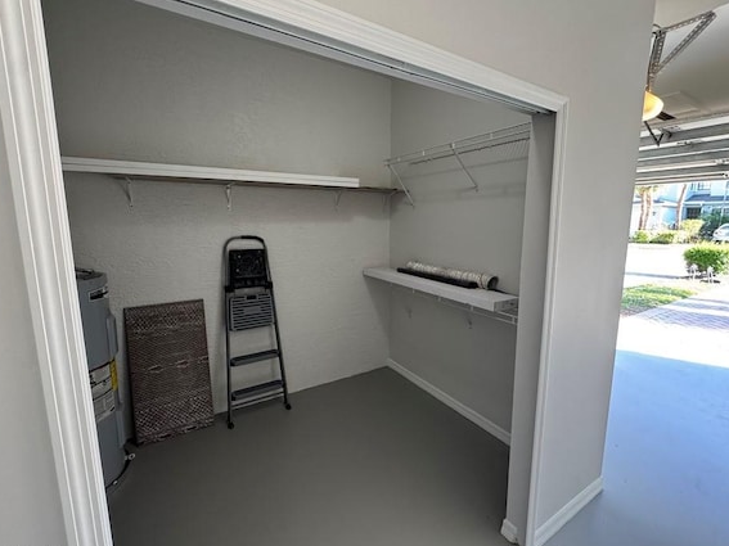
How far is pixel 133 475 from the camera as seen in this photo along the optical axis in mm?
2097

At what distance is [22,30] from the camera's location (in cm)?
51

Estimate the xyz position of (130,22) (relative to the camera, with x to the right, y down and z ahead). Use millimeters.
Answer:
(-1472, -1585, 2126)

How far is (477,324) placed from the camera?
252cm

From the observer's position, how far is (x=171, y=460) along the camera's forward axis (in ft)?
7.31

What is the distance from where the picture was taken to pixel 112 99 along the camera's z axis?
2.14 m

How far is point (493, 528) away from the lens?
5.62 feet

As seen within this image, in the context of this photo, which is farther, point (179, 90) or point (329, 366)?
point (329, 366)

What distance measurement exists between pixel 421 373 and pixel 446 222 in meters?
1.42

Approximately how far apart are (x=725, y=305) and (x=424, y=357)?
226 inches

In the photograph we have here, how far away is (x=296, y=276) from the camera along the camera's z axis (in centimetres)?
293

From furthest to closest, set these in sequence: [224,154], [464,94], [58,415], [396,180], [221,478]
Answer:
[396,180] → [224,154] → [221,478] → [464,94] → [58,415]

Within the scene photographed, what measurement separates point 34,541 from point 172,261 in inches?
81.9

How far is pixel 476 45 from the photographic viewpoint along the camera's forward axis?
1037 millimetres

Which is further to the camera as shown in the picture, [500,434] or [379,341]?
[379,341]

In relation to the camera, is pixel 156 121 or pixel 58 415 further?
pixel 156 121

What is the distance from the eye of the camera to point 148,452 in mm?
2305

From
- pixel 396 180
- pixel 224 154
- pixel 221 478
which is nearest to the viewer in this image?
pixel 221 478

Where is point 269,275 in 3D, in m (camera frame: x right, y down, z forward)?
(-0.77, 0.02, 2.75)

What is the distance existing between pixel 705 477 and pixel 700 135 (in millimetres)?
3251

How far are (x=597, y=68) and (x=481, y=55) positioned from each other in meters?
0.73

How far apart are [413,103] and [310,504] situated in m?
3.04

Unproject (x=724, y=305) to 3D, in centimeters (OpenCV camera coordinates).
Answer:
(583, 52, 530)
